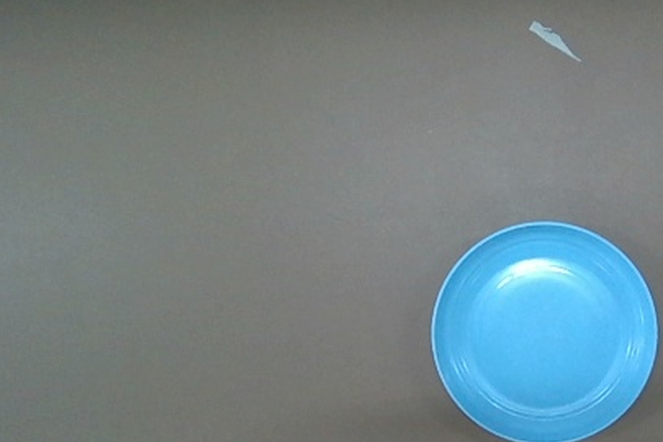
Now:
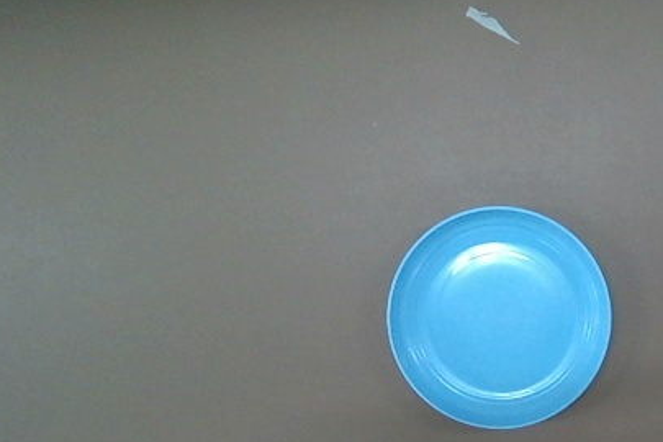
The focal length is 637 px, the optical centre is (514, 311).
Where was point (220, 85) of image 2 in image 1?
[278, 83]
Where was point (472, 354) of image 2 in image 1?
[513, 368]
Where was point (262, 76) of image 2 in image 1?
[321, 76]
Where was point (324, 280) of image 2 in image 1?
[370, 285]
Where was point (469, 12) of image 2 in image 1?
[532, 26]
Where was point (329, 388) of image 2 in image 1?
[367, 393]
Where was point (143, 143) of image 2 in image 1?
[197, 136]
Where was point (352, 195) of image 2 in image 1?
[403, 201]
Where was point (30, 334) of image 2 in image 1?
[69, 320]
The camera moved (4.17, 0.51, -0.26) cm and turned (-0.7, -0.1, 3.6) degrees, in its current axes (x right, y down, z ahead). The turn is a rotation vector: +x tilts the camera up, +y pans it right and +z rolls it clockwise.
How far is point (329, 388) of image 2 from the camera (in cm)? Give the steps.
Same point in image 1: (367, 393)
Lens distortion: small
With the camera's turn undone = (367, 393) rotated by (0.7, 0.1, -3.6) degrees = (374, 394)
Parallax in x = 374 - 329 = 45 px
Pixels from centre = 374 - 514 = -140 px
Depth = (focal length * move right - pixels from centre * move ahead) / parallax = (637 * 4.17 - (-140) * (-0.26)) / 45 = (2656.29 - 36.4) / 45 = 2619.89 / 45 = 58.2 cm
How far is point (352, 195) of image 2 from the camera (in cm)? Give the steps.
Same point in image 1: (403, 201)
Lens distortion: small
With the camera's turn undone = (403, 201) rotated by (0.7, 0.1, -3.6) degrees = (397, 200)
Parallax in x = 397 - 352 = 45 px
Pixels from centre = 397 - 514 = -117 px
Depth = (focal length * move right - pixels from centre * move ahead) / parallax = (637 * 4.17 - (-117) * (-0.26)) / 45 = (2656.29 - 30.42) / 45 = 2625.87 / 45 = 58.4 cm
